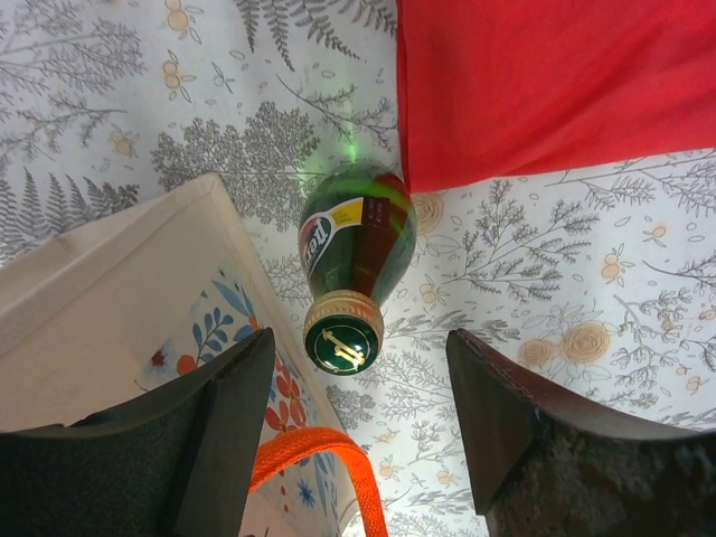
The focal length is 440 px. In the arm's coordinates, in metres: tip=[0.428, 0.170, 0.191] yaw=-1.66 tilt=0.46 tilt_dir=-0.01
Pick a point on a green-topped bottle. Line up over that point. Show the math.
Green-topped bottle: pixel (356, 235)
Spot straight below the gripper: (359, 328)
Offset right in the picture ≈ -0.004 m
Offset up in the picture ≈ 0.014 m
Picture right, in the arm's axes = (cos(yaw), sin(yaw)) = (cos(-1.66), sin(-1.66)) = (-0.089, -0.996)
Picture up, in the arm's axes = (-sin(yaw), cos(yaw)) = (0.996, -0.089)
Move = offset right · picture right + offset up · picture up = -0.004 · (-0.089, -0.996) + 0.014 · (0.996, -0.089) = (0.014, 0.003) m
Goal = tip + move = (0.428, 0.170) + (0.014, 0.003) = (0.442, 0.173) m
Length of the move = √(0.014² + 0.003²) = 0.014 m
Already lined up (within 0.02 m)? 0.014 < 0.02, so yes
